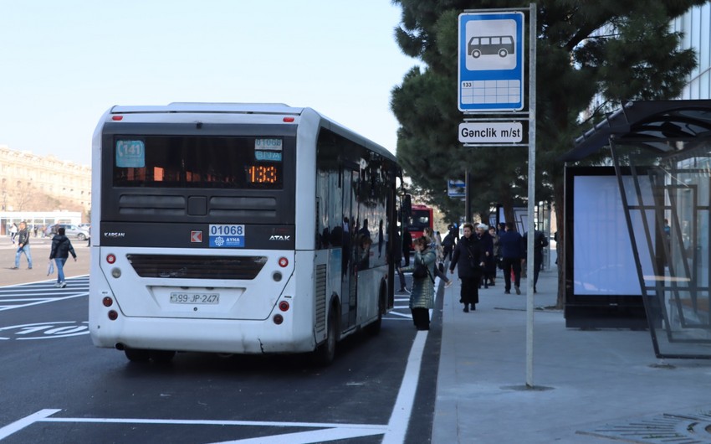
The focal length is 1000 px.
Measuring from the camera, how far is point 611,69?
56.9 ft

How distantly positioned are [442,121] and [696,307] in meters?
9.21

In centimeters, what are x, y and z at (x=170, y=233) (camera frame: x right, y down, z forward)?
(-197, 12, 1062)

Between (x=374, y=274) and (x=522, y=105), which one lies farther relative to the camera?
(x=374, y=274)

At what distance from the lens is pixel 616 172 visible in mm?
11617

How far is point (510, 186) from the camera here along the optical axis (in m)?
38.6

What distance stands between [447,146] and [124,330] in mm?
11055

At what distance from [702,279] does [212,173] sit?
582 centimetres

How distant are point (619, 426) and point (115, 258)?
563 cm

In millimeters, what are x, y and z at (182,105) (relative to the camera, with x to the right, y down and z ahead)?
(-1933, -1306, 11172)

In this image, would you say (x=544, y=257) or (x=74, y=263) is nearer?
(x=544, y=257)

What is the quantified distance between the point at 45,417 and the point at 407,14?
45.8 ft

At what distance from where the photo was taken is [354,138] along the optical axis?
12.8 m

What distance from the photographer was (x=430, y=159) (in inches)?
1781

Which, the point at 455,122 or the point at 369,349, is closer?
the point at 369,349

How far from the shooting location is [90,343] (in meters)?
14.1

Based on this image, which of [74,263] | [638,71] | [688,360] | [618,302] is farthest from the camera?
[74,263]

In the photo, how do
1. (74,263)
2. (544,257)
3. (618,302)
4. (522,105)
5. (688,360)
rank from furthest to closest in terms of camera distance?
(74,263), (544,257), (618,302), (688,360), (522,105)

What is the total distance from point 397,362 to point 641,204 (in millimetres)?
3488

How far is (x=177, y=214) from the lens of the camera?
1063 cm

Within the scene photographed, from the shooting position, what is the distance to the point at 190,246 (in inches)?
416

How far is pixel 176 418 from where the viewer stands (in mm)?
8242

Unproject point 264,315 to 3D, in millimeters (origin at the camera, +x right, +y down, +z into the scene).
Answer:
(-949, 975, 10438)
